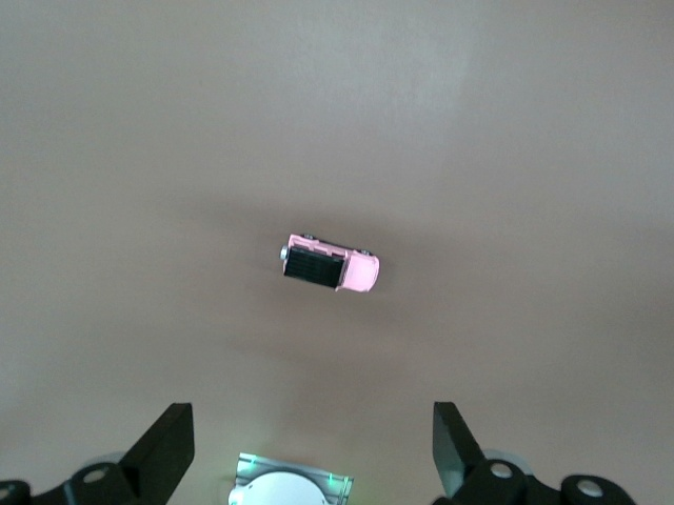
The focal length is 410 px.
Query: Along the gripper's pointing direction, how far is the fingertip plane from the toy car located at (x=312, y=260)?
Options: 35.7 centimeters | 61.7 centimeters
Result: 35.7 centimeters
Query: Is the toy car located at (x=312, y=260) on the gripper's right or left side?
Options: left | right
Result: left
